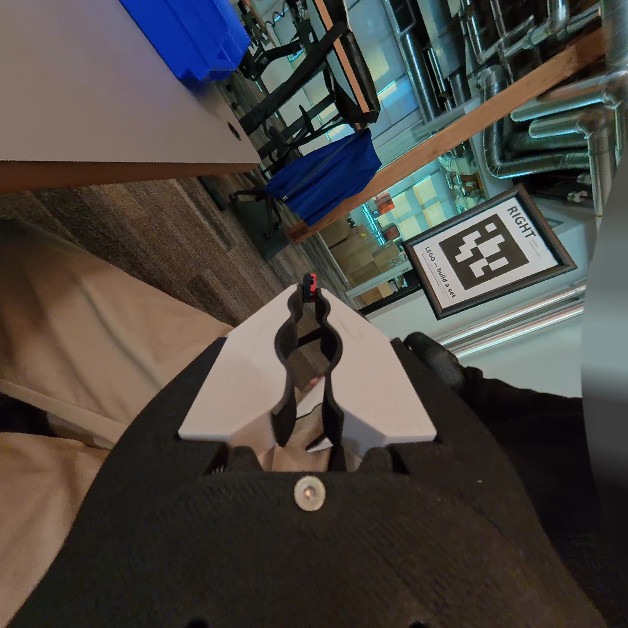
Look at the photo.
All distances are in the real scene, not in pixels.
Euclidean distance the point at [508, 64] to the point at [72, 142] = 14.6 ft.
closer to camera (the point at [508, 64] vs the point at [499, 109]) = The point at [499, 109].
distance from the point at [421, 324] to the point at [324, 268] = 4.9 ft.
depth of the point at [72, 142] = 0.6 ft.
